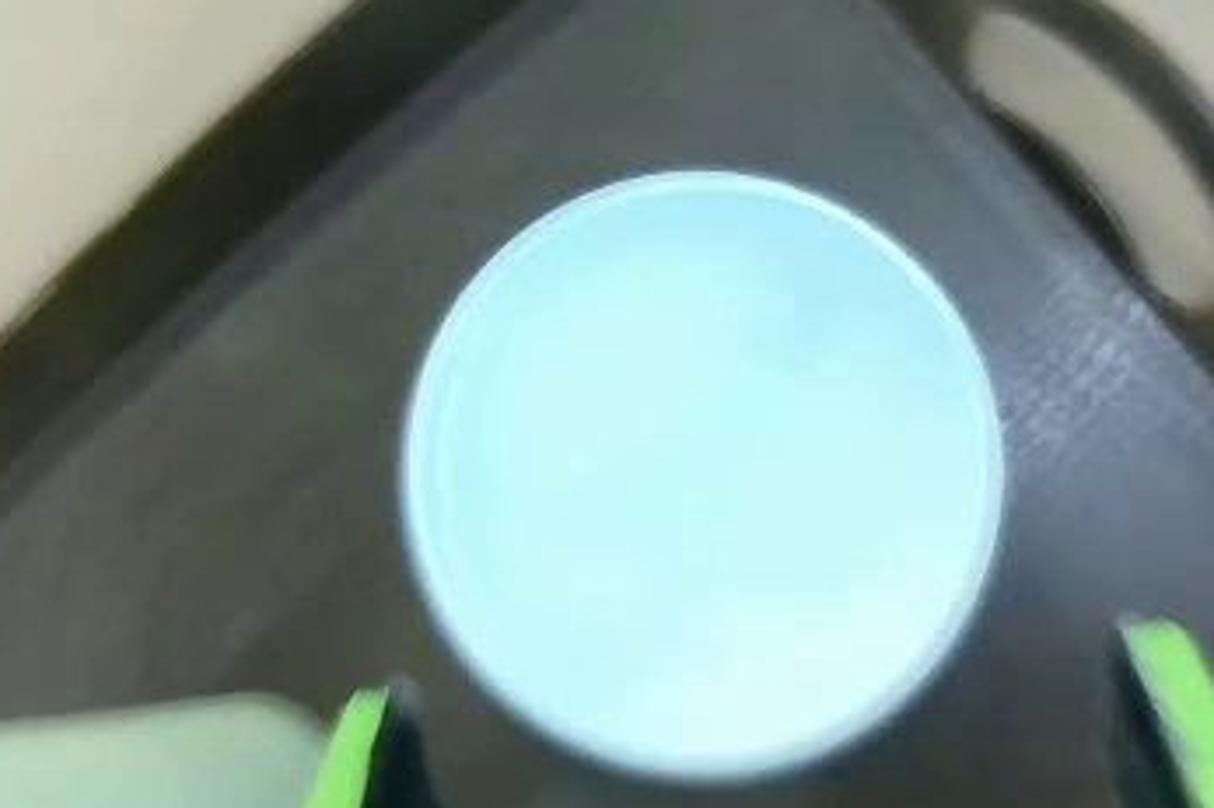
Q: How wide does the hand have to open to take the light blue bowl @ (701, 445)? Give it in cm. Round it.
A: 12
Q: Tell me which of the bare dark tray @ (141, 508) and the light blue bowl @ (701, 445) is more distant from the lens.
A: bare dark tray
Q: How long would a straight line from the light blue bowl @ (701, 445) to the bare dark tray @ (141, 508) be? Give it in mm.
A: 170
